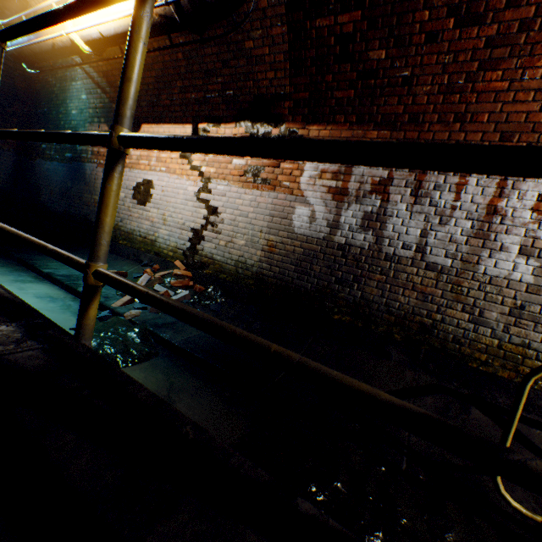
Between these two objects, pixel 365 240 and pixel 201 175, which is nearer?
pixel 365 240

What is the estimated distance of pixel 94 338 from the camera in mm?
2826

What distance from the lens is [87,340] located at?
3.18ft

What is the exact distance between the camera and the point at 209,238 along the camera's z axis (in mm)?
4824

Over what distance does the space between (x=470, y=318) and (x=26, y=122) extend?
1229cm

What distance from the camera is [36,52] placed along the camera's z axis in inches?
173

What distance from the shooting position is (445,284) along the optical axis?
3.15 meters

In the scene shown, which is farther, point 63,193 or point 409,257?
point 63,193

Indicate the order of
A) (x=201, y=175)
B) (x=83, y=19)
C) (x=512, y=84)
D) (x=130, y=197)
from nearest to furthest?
(x=512, y=84) → (x=83, y=19) → (x=201, y=175) → (x=130, y=197)

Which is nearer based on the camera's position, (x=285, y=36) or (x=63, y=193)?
(x=285, y=36)

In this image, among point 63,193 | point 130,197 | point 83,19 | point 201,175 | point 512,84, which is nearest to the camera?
point 512,84

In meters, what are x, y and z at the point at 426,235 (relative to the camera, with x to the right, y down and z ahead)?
(1.86, -0.43, 3.24)

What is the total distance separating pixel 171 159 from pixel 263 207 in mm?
2391

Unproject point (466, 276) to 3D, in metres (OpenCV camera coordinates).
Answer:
(2.20, 0.06, 3.05)

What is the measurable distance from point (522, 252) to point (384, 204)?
149cm

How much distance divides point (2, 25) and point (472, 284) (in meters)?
8.57

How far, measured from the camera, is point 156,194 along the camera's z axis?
17.9ft

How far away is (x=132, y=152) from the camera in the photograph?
19.3 ft

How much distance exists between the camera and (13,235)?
124 centimetres

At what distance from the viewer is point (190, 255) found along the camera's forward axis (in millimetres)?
5004

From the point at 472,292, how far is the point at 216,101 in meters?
4.66

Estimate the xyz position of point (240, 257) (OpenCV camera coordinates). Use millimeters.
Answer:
(-516, -233, 4520)

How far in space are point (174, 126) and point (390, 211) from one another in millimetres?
4290
